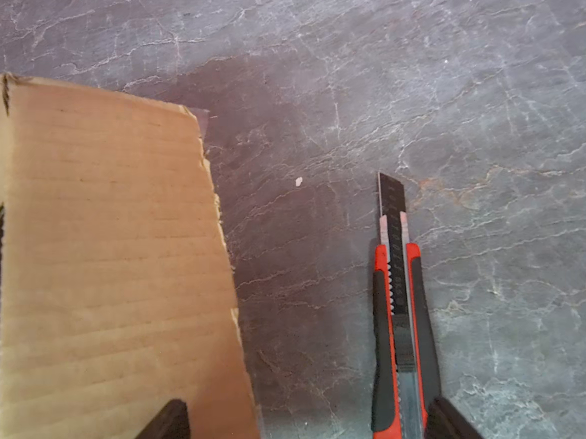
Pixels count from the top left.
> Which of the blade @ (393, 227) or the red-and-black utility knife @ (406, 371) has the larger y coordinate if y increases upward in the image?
The blade
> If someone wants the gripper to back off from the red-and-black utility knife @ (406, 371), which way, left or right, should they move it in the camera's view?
Left
